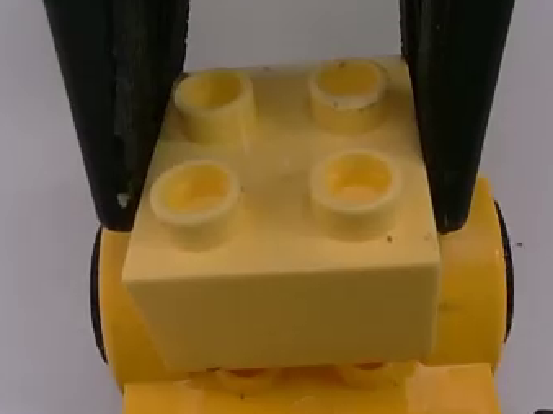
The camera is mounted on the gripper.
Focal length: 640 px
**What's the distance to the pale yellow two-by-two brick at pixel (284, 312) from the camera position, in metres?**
0.069 m.

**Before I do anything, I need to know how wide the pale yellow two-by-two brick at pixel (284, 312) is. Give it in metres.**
0.032 m.

